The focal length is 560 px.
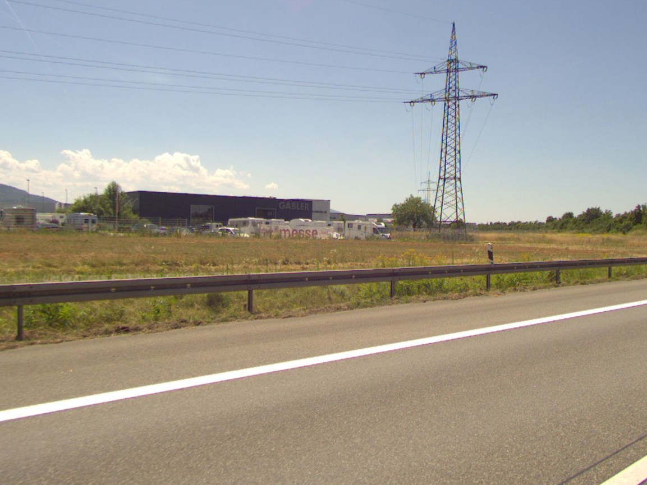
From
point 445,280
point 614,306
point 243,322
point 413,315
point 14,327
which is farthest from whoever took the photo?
point 445,280

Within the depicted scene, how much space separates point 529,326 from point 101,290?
7.03 m

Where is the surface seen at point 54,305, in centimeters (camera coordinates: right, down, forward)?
(-481, 107, 1006)

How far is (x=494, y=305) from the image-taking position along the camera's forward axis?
39.0 ft

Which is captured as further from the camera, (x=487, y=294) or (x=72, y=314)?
(x=487, y=294)

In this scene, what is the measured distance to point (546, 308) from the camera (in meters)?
11.4

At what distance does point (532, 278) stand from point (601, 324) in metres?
9.05

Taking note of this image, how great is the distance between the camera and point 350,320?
9813 mm

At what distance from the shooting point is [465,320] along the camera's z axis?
9.86 metres

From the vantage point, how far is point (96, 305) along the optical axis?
11219mm

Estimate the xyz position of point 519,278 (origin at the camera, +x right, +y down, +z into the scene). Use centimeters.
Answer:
(695, 124, 1957)

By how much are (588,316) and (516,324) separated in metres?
1.75

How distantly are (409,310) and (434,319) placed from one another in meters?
1.15

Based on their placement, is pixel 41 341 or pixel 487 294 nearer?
pixel 41 341

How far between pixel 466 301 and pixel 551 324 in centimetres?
326

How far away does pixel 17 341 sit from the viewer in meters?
7.71

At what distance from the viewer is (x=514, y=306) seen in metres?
11.8

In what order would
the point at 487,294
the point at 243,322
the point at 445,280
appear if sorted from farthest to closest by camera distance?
1. the point at 445,280
2. the point at 487,294
3. the point at 243,322

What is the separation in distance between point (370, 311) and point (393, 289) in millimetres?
2618

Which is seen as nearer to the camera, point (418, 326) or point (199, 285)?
point (418, 326)

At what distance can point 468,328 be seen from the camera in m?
9.30

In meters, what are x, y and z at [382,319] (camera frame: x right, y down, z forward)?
(1.06, 1.32, 9.94)

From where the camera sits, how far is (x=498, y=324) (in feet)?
31.7
